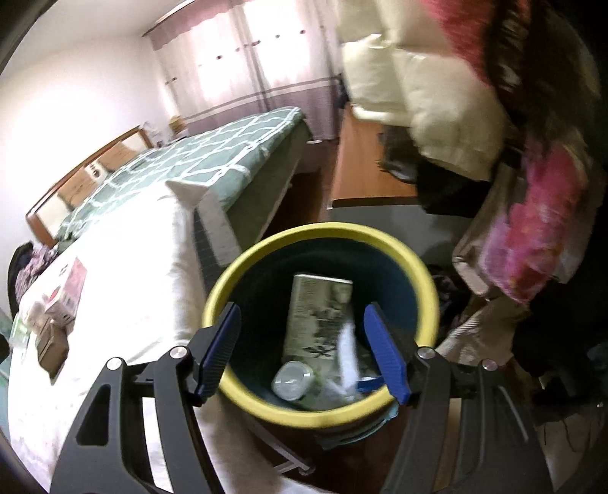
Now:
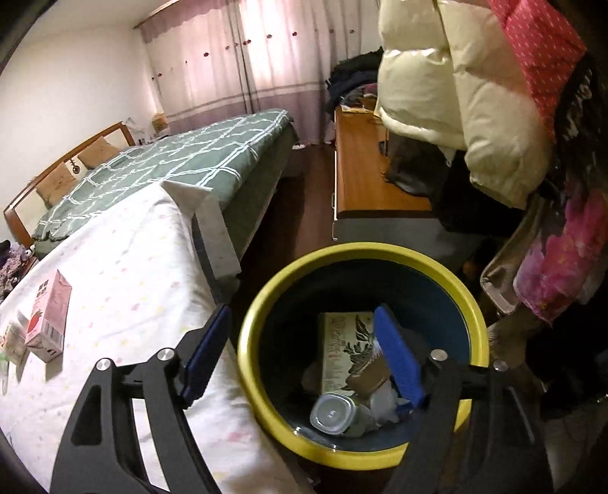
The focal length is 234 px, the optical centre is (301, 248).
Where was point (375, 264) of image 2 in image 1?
[337, 242]
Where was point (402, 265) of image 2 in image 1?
[361, 242]
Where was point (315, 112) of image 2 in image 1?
[328, 107]
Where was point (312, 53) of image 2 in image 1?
[321, 50]
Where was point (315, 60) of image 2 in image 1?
[324, 56]
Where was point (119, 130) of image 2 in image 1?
[137, 134]
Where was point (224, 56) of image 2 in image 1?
[236, 57]
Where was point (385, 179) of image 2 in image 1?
[380, 168]
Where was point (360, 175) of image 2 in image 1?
[357, 166]
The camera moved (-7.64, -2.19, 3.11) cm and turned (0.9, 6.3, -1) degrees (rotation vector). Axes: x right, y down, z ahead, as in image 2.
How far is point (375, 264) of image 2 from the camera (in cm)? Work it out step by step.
Match in image 1: (337, 242)
Lens distortion: small
Corrected for the turn = (337, 242) rotated by (-0.9, -6.3, 1) degrees = (311, 246)
Shift in x = 311 - 375 = -64 px
Pixels from centre = 311 - 301 = 10 px
Depth = (focal length × move right - pixels from centre × move ahead) / shift = (234 × (-7.64) - 10 × 3.11) / (-64) = (-1787.76 - 31.1) / (-64) = -1818.86 / (-64) = 28.4 cm
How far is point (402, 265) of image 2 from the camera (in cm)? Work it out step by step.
Match in image 1: (361, 242)
Lens distortion: too large to triangulate
Estimated depth ≈ 25.9 cm
